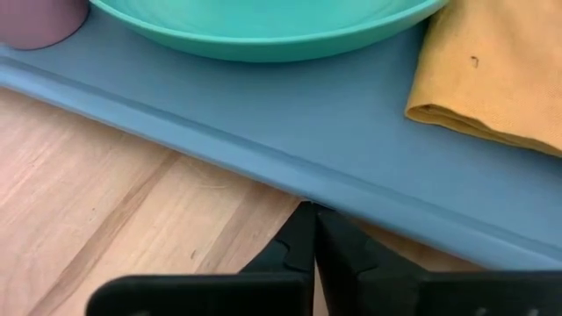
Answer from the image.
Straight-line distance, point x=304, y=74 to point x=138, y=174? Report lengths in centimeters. About 9.2 centimeters.
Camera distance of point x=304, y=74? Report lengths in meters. Close to 0.142 meters.
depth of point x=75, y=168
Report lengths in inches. About 5.2 inches.
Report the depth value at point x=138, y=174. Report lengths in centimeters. Point x=138, y=174 sits about 12.9 centimeters away.
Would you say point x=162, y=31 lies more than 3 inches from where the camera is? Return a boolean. true
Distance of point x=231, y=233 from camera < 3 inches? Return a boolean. false
